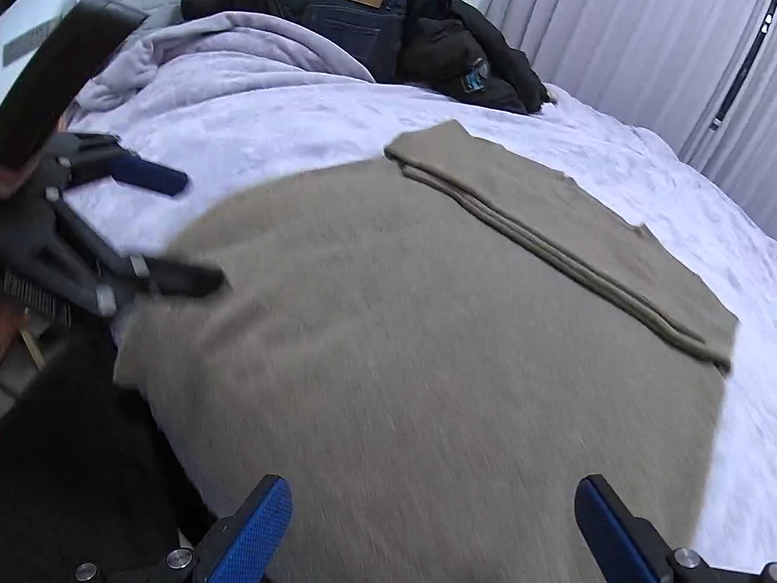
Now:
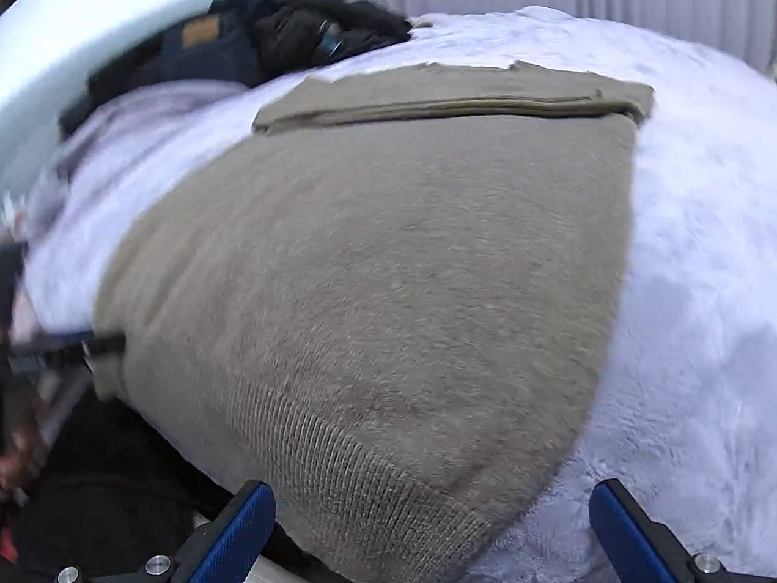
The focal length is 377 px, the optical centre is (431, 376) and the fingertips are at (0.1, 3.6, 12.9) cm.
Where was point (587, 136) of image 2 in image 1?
[690, 389]
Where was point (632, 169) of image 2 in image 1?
[712, 452]
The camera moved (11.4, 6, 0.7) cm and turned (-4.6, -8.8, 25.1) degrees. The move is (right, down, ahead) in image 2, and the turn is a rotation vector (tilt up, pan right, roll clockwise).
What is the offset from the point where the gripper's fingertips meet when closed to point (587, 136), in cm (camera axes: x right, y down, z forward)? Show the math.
In image 1: (690, 389)
Lens distortion: too large to triangulate
Estimated depth ~ 19.8 cm
Right of the camera ~ 10.4 cm
Down from the camera ~ -16.1 cm
From the fingertips = (right, down, depth) - fingertips = (10.4, -16.1, 19.8) - (0.1, 3.6, 12.9) = (10.3, -19.7, 6.9) cm
Between the fingers? no
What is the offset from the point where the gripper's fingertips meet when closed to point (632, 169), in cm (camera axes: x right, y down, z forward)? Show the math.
In image 1: (712, 452)
Lens distortion: too large to triangulate
Estimated depth ~ 17.3 cm
Right of the camera ~ 11.8 cm
Down from the camera ~ -12.2 cm
From the fingertips = (right, down, depth) - fingertips = (11.8, -12.2, 17.3) - (0.1, 3.6, 12.9) = (11.7, -15.8, 4.4) cm
Between the fingers? no
